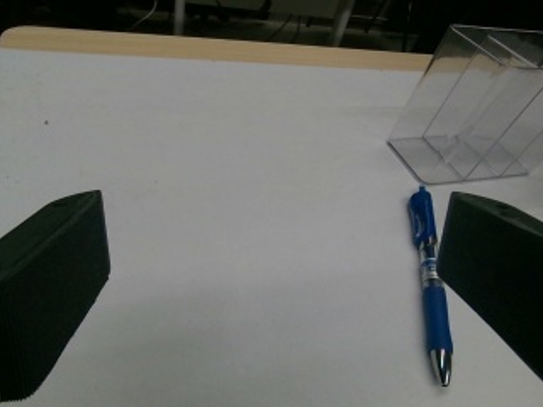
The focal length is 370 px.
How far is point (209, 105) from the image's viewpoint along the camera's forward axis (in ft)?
1.012

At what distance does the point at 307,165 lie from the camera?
0.282 meters

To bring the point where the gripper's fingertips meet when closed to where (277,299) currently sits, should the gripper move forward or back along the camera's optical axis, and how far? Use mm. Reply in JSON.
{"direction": "forward", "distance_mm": 84}

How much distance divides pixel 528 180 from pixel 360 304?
238 millimetres

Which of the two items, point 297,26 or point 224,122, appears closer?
point 224,122

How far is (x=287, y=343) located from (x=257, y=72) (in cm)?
27.8

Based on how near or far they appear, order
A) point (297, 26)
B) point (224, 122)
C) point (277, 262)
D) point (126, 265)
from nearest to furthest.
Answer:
point (126, 265) → point (277, 262) → point (224, 122) → point (297, 26)

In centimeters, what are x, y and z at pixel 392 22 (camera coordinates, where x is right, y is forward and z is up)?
(69.4, 214.6, 104.0)

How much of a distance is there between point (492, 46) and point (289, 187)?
0.183 metres

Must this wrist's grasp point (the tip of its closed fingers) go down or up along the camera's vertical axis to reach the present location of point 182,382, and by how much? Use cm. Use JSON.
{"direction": "down", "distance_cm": 7.2}

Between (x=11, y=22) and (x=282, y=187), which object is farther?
(x=11, y=22)

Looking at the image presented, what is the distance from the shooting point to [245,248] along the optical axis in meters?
0.215

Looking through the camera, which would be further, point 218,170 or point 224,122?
point 224,122

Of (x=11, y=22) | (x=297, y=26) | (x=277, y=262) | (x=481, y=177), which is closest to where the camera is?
(x=277, y=262)

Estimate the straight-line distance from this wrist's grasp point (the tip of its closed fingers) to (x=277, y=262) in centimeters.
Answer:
10.5

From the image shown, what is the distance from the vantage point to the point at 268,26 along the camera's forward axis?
204.7 centimetres

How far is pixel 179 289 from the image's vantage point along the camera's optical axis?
187mm

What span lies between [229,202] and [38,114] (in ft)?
0.508

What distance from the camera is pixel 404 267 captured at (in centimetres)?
23.5

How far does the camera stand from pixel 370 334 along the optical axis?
196 millimetres

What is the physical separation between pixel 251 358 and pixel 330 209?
4.64 inches

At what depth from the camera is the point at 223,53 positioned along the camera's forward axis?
0.425 meters

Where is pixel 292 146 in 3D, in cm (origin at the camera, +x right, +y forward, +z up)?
(1.6, 29.5, 4.5)

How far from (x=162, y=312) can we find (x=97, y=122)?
159 millimetres

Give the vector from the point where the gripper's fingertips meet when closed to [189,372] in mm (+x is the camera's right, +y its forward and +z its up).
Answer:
(-40, 48, -69)

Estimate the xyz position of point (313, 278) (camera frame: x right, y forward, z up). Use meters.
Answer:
(0.023, 0.212, -0.043)

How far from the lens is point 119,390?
0.149 m
